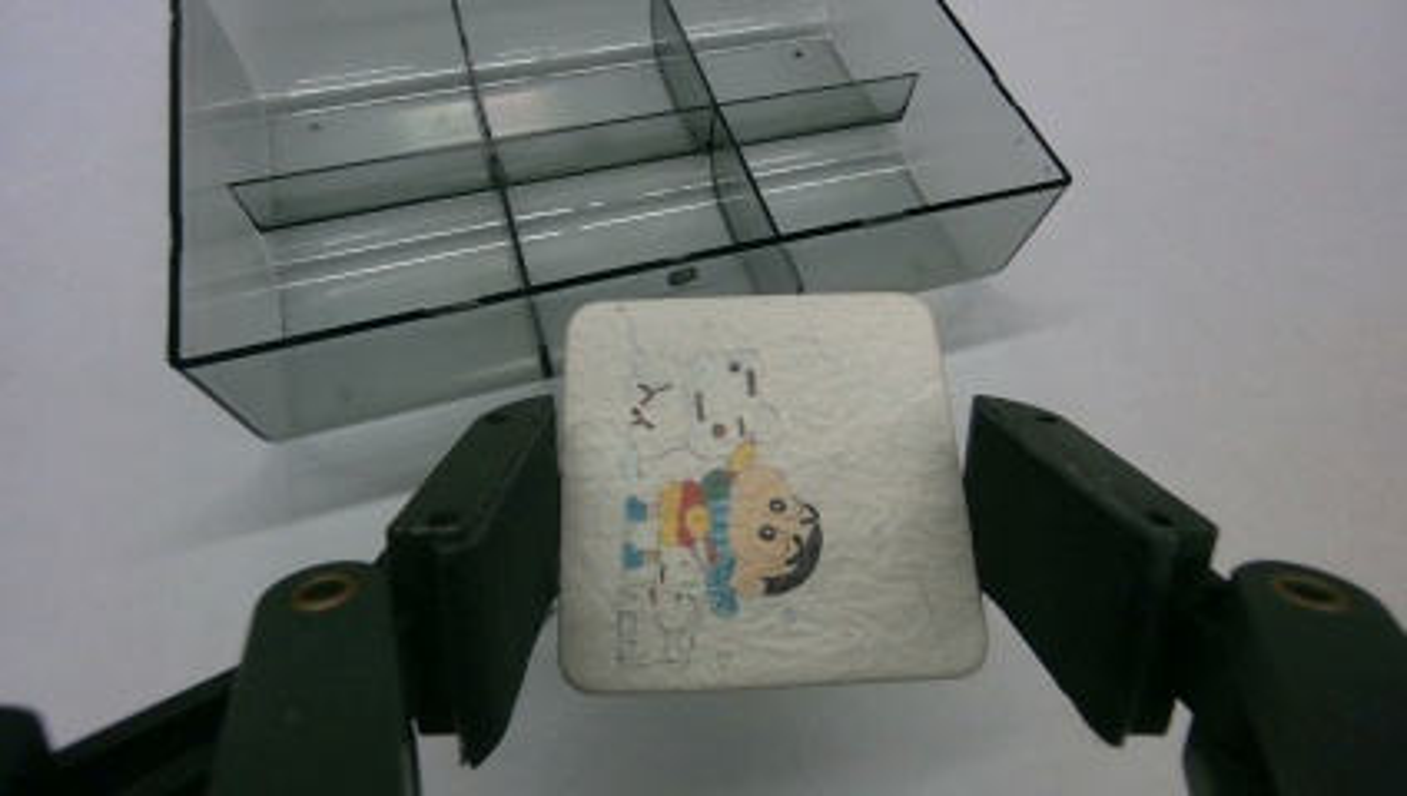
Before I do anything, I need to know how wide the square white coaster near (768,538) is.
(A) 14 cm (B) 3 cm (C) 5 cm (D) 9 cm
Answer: (C) 5 cm
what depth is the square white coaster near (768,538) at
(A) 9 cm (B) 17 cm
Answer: (A) 9 cm
